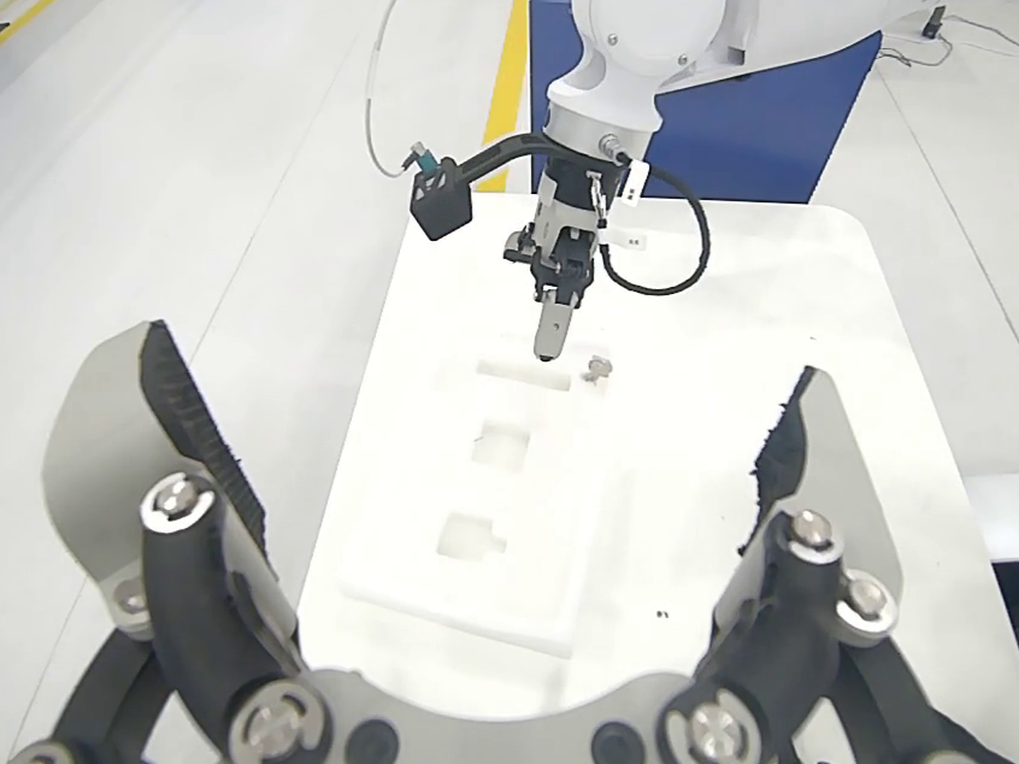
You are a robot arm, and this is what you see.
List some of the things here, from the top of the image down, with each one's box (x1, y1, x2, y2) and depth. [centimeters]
1. small metal part: [768, 509, 843, 565], 8.2 cm
2. small metal part: [836, 569, 899, 647], 7.7 cm

